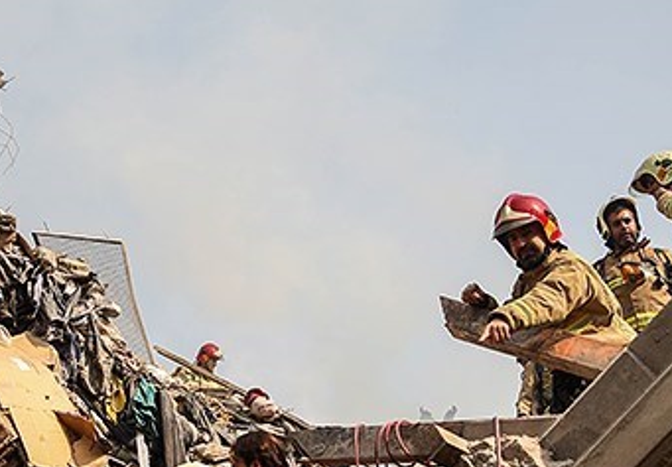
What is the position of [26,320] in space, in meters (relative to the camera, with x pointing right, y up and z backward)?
(-2.57, -0.73, -11.70)

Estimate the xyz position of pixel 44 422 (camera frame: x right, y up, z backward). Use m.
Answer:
(-2.12, -1.38, -10.19)

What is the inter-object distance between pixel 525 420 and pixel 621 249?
134 inches

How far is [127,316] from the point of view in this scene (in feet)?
47.9

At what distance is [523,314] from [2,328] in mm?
6559

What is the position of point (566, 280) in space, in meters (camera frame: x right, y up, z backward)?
(0.99, -0.20, -6.01)

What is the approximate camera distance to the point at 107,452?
35.2 feet

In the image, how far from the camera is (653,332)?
3979 mm

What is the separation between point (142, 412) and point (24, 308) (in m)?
1.33

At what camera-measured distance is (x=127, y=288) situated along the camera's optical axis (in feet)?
49.3

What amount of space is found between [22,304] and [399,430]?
26.1 ft

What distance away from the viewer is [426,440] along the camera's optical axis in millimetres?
4137

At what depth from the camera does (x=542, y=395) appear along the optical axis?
7.19 meters

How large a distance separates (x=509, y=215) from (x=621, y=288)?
4.94 ft

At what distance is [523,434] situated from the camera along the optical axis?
446 cm

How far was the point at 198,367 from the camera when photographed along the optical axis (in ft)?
48.8

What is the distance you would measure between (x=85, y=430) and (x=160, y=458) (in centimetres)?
97

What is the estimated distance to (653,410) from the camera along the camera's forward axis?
11.8 feet
